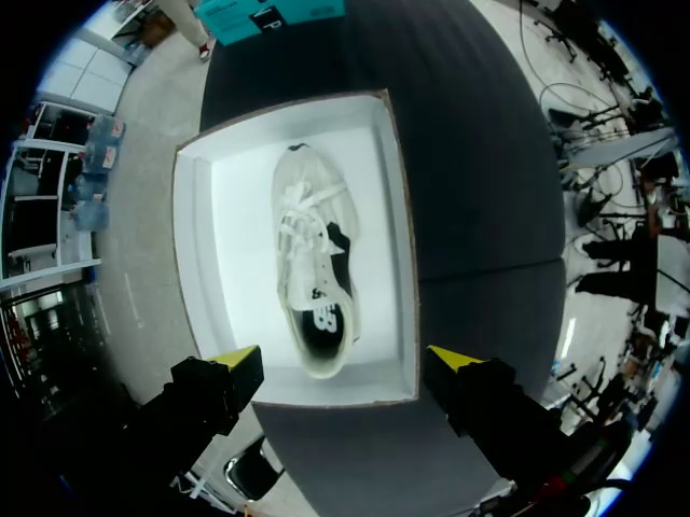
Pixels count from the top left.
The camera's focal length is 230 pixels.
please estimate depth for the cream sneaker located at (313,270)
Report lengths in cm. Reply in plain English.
The camera is separated from the cream sneaker located at (313,270) by 24 centimetres.
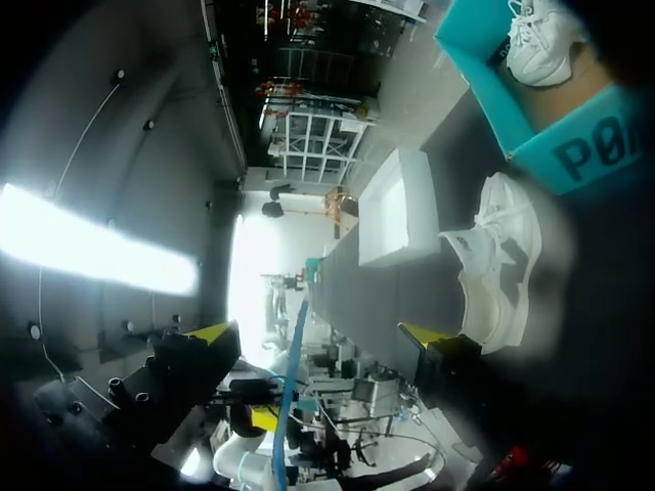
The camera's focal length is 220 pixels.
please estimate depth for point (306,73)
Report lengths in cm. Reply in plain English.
The camera is separated from point (306,73) by 389 centimetres.
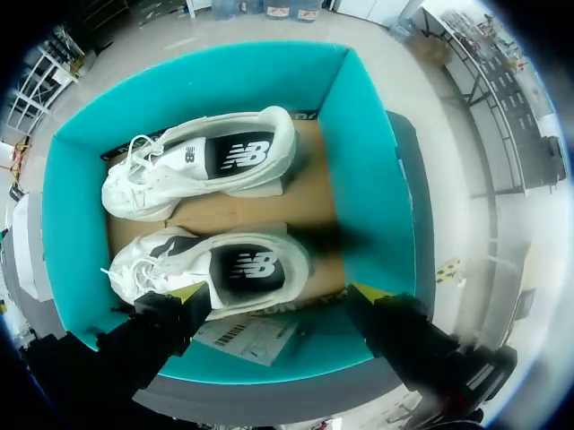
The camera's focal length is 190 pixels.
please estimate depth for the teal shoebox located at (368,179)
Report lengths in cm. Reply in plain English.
The camera is separated from the teal shoebox located at (368,179) by 16 centimetres.
